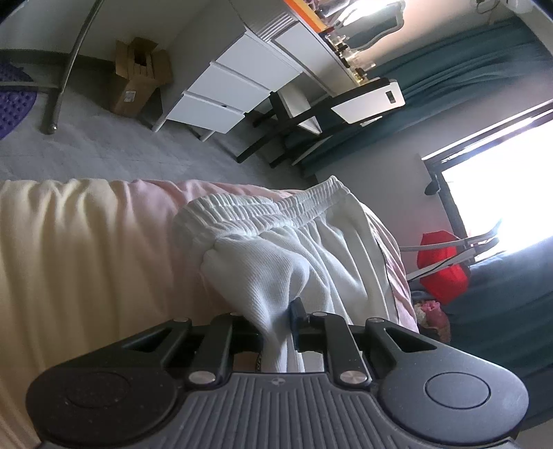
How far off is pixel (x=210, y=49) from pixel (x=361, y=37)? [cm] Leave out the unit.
109.2
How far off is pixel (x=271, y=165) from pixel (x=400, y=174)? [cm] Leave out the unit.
94.3
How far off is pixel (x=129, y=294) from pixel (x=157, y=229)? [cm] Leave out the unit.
6.1
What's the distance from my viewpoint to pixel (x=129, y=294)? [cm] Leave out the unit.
14.7
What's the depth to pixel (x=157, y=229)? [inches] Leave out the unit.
7.4
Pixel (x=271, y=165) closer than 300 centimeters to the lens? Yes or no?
yes
